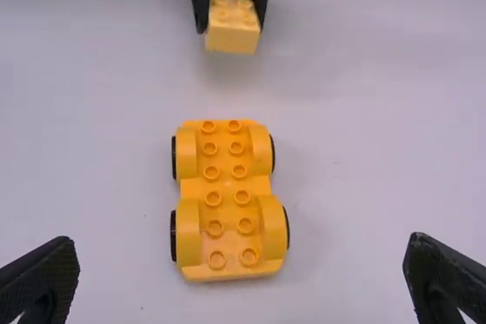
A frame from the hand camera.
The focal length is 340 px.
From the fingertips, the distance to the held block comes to 14.8 cm.
